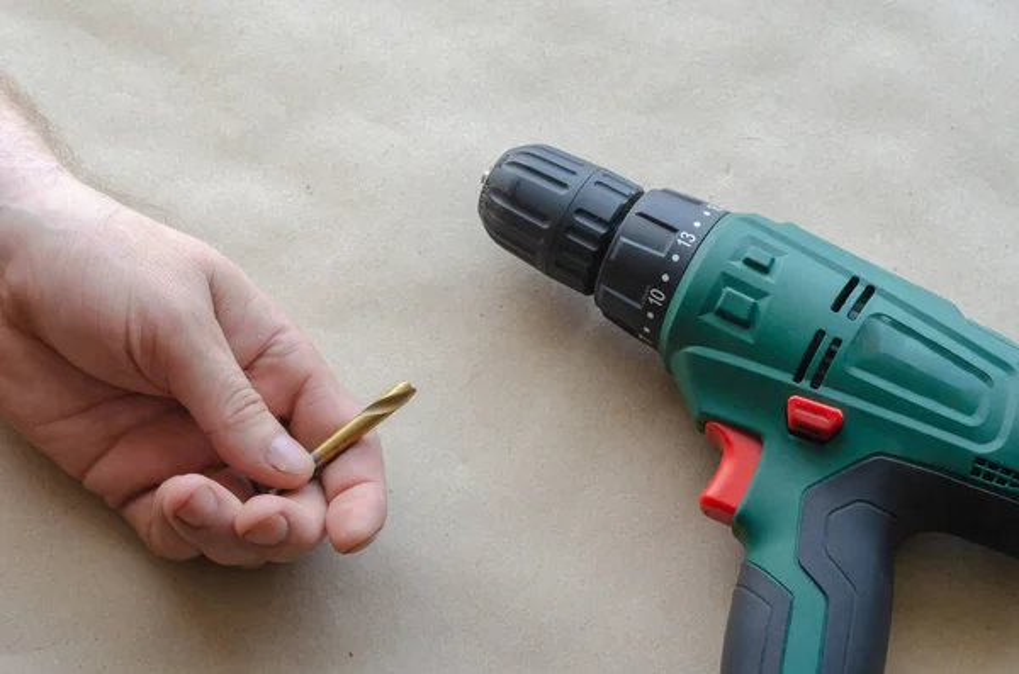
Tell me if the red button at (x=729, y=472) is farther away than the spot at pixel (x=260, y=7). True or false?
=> false
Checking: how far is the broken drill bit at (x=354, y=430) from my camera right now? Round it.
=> approx. 24 inches
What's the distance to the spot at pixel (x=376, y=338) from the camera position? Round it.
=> approx. 27 inches
